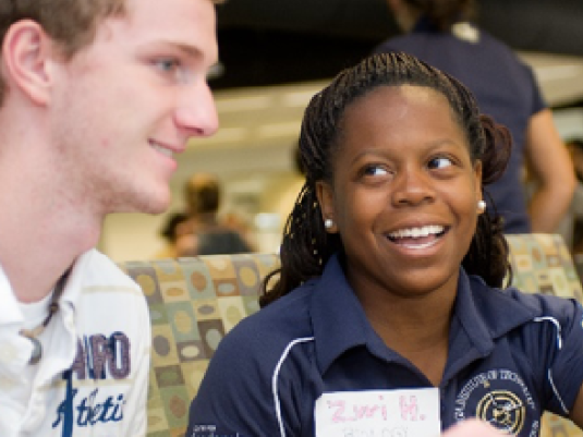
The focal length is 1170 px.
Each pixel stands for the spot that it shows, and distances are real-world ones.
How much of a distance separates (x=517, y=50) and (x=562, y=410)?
856 cm

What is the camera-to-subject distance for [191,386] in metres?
1.58

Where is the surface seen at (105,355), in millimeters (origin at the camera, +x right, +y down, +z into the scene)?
(-184, 136, 1165)

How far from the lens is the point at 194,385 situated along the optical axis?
158cm

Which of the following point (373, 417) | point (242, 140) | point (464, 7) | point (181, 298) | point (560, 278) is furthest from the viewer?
point (242, 140)

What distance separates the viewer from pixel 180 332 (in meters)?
1.61

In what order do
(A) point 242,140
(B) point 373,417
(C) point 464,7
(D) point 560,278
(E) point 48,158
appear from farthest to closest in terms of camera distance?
(A) point 242,140 → (C) point 464,7 → (D) point 560,278 → (B) point 373,417 → (E) point 48,158

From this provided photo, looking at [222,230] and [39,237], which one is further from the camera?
[222,230]

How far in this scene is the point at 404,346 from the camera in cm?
150

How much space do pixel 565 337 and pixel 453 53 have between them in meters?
1.05

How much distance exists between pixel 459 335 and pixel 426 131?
0.87 feet

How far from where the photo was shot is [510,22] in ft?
29.5

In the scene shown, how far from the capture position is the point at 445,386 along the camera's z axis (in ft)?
4.76

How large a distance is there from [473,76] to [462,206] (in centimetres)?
100

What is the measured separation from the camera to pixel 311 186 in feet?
5.41

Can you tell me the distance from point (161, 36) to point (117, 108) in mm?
75

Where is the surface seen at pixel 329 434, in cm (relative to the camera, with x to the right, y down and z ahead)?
(4, 25, 137)

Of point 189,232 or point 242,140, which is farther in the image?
point 242,140

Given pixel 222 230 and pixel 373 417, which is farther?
pixel 222 230

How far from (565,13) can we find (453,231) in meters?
8.54

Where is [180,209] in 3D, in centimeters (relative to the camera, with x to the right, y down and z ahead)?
(-161, -13, 1708)

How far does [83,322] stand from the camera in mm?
1141

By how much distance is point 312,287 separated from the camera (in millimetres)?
1549
